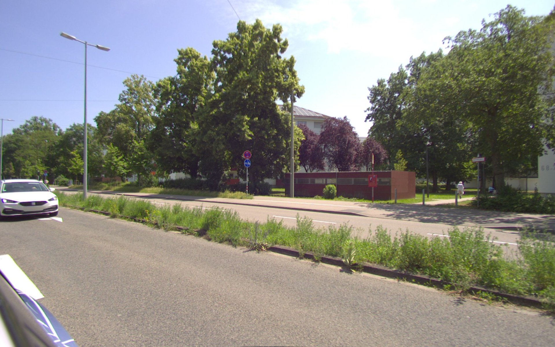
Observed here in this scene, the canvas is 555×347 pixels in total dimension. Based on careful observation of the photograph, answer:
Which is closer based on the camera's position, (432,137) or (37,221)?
(37,221)

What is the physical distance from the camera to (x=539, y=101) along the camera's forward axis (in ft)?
48.5

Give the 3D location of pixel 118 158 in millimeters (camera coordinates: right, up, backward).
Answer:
(-25058, 2269, -46551)

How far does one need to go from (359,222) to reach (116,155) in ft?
154

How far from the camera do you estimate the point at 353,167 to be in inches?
1616

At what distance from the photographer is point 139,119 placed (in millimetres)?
42791

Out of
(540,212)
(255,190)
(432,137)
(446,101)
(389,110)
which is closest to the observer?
(540,212)

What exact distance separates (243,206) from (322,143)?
22822mm

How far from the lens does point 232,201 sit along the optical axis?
67.2 ft

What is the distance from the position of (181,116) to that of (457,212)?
108ft

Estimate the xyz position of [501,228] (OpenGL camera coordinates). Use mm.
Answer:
(7696, -1837, -9721)

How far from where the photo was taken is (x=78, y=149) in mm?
60384

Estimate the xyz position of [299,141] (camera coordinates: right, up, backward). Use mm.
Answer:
(2735, 3088, -29881)

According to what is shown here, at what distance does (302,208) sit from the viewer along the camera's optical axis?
1568cm

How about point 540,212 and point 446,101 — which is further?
point 446,101

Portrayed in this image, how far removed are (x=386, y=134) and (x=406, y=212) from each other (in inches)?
1750

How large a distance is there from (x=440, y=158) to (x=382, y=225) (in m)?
42.4

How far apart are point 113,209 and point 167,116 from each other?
87.4 ft

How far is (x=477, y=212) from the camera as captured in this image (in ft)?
45.1

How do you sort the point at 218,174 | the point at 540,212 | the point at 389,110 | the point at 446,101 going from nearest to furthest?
the point at 540,212
the point at 446,101
the point at 218,174
the point at 389,110

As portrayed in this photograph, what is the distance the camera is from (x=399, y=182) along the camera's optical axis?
889 inches

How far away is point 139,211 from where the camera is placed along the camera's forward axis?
10.1m

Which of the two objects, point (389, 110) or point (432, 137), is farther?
point (389, 110)
